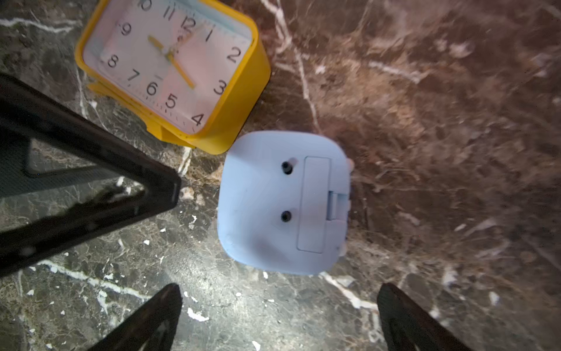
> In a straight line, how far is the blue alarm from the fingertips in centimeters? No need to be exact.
5 cm.
